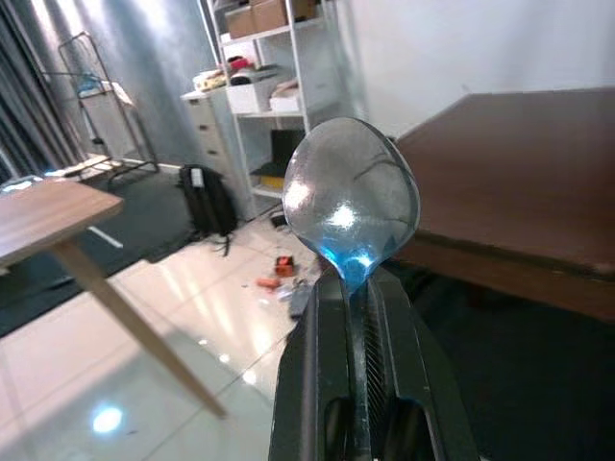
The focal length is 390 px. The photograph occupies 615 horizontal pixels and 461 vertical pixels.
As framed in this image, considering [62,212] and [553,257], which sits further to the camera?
[62,212]

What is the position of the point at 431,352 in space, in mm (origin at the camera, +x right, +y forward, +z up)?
(23, 73, -24)

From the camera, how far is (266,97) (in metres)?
1.693

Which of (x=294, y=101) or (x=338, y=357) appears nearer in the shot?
(x=338, y=357)

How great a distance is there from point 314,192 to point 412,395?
0.074m

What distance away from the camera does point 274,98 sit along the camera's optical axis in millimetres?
1588

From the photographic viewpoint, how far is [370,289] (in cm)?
9.2

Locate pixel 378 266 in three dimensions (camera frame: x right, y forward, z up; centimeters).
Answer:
(2.0, 10.9, -1.2)

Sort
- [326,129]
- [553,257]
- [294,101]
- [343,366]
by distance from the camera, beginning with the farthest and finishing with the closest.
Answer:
1. [294,101]
2. [553,257]
3. [326,129]
4. [343,366]

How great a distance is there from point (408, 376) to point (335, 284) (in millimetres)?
31

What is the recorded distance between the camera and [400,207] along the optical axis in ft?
0.385

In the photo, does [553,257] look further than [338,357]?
Yes

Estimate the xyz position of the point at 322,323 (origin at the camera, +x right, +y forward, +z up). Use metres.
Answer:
(0.003, 0.079, -0.020)

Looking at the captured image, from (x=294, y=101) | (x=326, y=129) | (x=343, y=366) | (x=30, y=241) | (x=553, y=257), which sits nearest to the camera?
(x=343, y=366)

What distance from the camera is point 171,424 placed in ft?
3.444

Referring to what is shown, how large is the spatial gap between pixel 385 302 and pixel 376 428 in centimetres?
2.6

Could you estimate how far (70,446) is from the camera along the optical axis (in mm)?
1067

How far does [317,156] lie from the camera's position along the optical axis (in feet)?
0.427

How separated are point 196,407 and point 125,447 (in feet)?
0.642

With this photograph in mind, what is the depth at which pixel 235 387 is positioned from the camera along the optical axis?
1.107 metres

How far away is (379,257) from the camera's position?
0.109 meters
